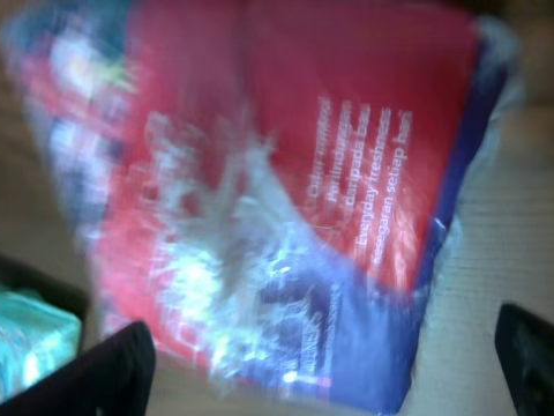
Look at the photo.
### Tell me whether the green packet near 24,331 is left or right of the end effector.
left

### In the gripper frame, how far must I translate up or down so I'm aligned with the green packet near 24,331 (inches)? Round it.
down: 4 inches

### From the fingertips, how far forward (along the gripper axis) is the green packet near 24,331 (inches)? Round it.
about 4 inches

